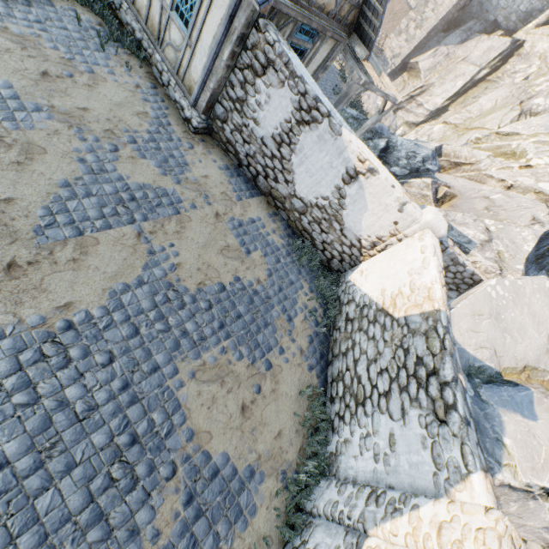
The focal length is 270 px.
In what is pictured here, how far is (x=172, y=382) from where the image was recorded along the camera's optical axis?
15.6 ft

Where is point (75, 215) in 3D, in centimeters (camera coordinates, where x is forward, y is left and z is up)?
(497, 359, 106)

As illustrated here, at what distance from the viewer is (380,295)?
264 inches

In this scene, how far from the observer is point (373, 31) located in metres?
7.70

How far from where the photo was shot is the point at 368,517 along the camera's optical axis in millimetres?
4160

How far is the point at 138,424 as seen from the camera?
4250 millimetres

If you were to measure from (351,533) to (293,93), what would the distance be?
27.8ft

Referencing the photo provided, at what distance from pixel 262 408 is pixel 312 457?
154 cm

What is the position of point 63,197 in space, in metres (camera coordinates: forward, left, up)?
(4.98, 3.82, 1.39)

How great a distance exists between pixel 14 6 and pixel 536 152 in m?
19.8

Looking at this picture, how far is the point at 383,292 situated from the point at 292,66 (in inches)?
218

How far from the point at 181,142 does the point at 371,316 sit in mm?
6590

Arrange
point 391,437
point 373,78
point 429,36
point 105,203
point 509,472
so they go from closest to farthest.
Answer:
point 509,472 → point 391,437 → point 105,203 → point 373,78 → point 429,36

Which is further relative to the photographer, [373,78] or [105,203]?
[373,78]

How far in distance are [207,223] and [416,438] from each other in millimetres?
5970

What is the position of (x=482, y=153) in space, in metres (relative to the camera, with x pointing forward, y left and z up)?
(14.25, -10.80, 6.30)

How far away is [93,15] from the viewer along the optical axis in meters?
7.26

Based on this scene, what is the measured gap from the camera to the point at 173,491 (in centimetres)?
416

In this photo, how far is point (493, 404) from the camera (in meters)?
5.04

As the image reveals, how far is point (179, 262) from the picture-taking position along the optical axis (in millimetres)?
5777

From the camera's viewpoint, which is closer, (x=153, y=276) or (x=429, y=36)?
(x=153, y=276)

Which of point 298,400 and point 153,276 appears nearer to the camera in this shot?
point 153,276

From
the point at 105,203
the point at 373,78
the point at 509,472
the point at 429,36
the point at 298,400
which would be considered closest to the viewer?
the point at 509,472
